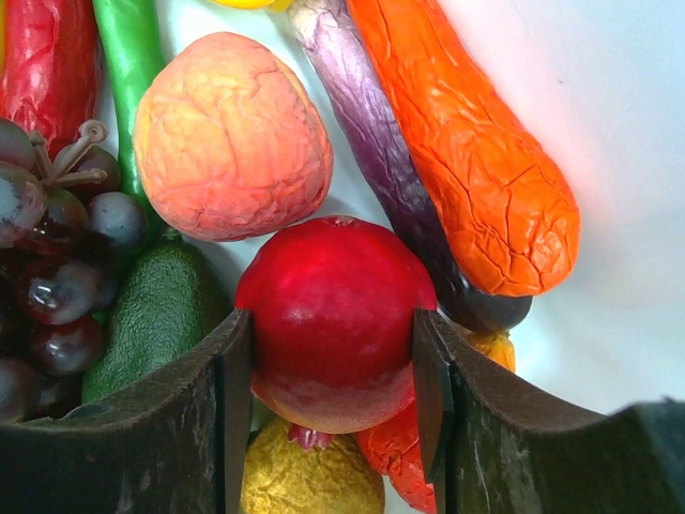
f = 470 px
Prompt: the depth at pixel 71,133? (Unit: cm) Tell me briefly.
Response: Pixel 71,133 lies at roughly 16.4 cm from the camera.

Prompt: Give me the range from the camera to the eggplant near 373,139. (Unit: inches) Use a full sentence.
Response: The z-distance from the camera to the eggplant near 373,139 is 6.4 in.

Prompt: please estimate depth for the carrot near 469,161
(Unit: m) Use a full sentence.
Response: Relative to the camera, the carrot near 469,161 sits at a depth of 0.130 m.

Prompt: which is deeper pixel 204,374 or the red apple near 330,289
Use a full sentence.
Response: Of pixel 204,374 and the red apple near 330,289, the one sitting further away is the red apple near 330,289.

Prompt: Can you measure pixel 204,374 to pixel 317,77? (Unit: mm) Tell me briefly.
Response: The straight-line distance between pixel 204,374 and pixel 317,77 is 134 mm.

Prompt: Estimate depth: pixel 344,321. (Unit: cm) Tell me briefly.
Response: In camera coordinates, pixel 344,321 has a depth of 12.9 cm.

